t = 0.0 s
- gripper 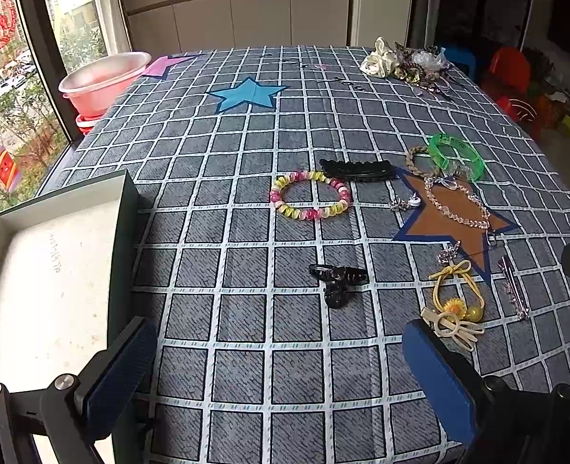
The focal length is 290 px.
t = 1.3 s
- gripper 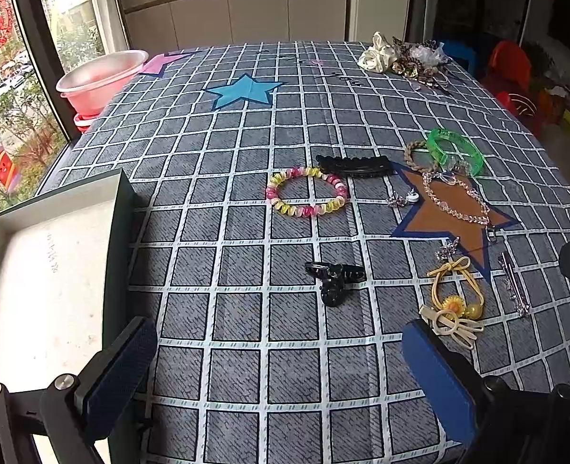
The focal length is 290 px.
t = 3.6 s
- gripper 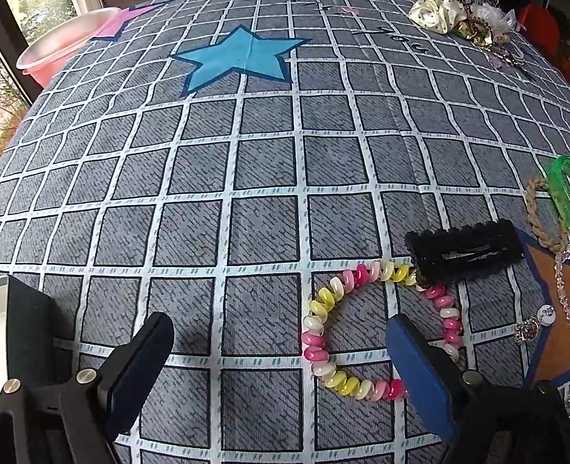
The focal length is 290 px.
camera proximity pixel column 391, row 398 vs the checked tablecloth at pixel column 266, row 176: pixel column 391, row 398
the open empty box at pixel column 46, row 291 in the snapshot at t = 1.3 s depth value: 198 millimetres
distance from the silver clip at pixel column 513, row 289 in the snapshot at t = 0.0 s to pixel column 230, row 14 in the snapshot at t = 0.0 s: 1505 millimetres
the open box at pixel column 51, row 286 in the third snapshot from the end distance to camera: 202 millimetres
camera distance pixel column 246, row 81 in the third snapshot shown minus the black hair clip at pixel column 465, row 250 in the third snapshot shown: 73 millimetres
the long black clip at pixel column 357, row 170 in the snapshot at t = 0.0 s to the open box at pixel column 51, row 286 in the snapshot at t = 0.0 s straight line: 320 millimetres
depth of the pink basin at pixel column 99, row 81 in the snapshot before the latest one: 764 millimetres
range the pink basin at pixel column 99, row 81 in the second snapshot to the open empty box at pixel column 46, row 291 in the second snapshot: 907 millimetres
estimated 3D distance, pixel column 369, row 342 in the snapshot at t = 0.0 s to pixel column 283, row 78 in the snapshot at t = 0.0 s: 431 millimetres
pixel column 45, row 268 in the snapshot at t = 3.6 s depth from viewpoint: 133 millimetres
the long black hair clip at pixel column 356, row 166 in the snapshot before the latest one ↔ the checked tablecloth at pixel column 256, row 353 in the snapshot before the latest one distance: 201 millimetres
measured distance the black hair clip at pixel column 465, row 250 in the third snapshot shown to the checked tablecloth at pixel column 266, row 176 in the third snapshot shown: 112 millimetres
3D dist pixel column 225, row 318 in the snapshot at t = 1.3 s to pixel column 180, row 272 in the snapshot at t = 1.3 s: 56 millimetres
